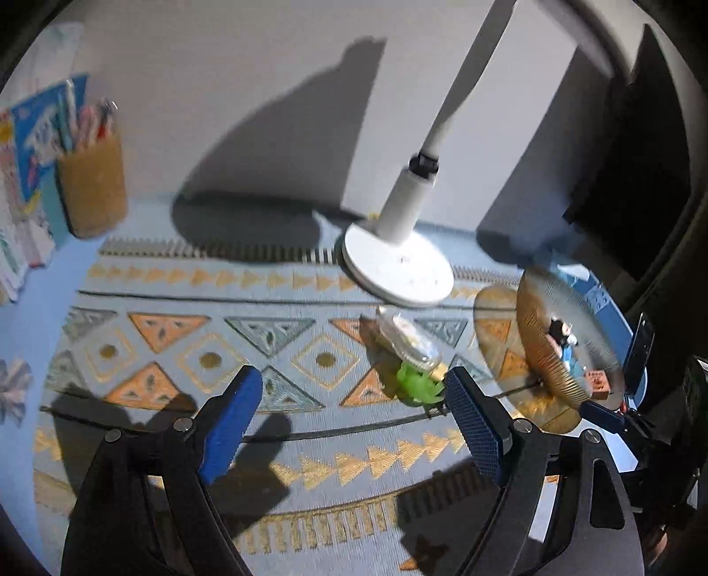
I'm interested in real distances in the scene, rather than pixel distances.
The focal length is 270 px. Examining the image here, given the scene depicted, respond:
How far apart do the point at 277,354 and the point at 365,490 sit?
0.13 m

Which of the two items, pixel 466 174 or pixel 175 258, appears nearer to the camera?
pixel 175 258

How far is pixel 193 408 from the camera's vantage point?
6.49 inches

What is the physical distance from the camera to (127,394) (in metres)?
0.15

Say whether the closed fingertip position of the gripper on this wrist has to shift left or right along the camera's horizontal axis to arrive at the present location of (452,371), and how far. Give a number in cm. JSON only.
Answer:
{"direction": "right", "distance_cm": 4.3}

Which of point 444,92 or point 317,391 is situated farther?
point 444,92

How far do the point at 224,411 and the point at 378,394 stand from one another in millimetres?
168

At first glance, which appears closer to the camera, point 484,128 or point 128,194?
point 128,194

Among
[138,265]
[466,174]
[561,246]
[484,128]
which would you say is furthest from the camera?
[561,246]

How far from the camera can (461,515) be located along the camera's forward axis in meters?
0.16

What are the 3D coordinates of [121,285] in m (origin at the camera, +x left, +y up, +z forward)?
(0.233, 0.010, 0.203)

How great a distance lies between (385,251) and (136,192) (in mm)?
368

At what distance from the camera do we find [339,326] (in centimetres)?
26.3

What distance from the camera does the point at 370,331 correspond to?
0.888 feet

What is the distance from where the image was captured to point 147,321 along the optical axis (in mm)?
194

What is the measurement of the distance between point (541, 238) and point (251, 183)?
2.050 ft

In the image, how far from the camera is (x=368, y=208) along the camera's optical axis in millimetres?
403

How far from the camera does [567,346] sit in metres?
0.34

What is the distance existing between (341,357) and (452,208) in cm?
33.3

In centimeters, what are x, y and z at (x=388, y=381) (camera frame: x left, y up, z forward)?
(-3.4, -7.8, 23.7)

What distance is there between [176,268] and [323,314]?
16.5cm

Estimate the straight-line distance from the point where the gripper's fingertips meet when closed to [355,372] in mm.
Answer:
108

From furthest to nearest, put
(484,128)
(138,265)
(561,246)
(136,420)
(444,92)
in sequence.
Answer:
(561,246) → (484,128) → (444,92) → (138,265) → (136,420)

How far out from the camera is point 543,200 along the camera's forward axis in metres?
0.44

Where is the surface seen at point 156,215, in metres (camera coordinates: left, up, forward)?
(0.258, 0.106, 0.281)

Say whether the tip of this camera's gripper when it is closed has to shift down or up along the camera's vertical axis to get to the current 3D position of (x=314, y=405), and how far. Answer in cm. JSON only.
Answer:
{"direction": "down", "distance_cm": 5.2}

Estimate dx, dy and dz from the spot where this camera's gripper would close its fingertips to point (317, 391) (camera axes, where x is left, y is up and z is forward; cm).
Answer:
(2.7, -4.3, 8.0)
